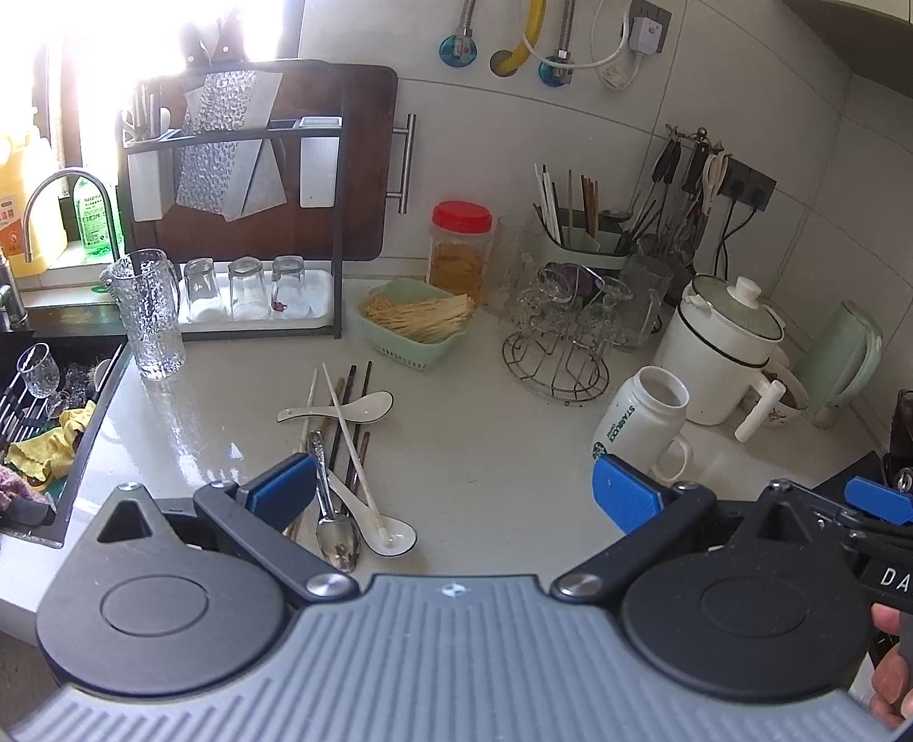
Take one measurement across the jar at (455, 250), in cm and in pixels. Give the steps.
Real size ~ 8.6 cm
Opposite edges: (432, 247), (486, 255)
Size in pixels = sqrt((486 - 432)**2 + (255 - 247)**2) = 55 px
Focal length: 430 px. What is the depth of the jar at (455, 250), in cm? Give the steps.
Depth = focal length * real size / size in pixels = 430 * 8.6 / 55 = 67.2 cm
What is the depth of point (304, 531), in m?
0.37
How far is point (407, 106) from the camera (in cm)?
56.6
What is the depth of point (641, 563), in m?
0.07
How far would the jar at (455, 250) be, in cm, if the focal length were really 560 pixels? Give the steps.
Depth = focal length * real size / size in pixels = 560 * 8.6 / 55 = 87.6 cm
